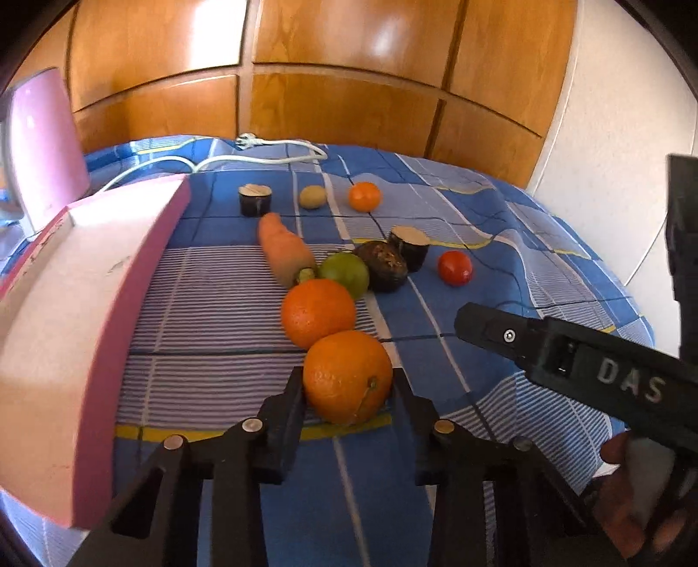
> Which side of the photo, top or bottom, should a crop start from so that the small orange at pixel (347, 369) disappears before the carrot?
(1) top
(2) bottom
2
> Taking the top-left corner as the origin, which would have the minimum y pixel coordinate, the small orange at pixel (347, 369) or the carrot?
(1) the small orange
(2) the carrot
2
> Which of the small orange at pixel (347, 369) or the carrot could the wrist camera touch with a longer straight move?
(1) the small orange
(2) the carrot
2
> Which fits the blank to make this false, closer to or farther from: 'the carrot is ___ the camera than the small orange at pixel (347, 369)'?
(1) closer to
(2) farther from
1
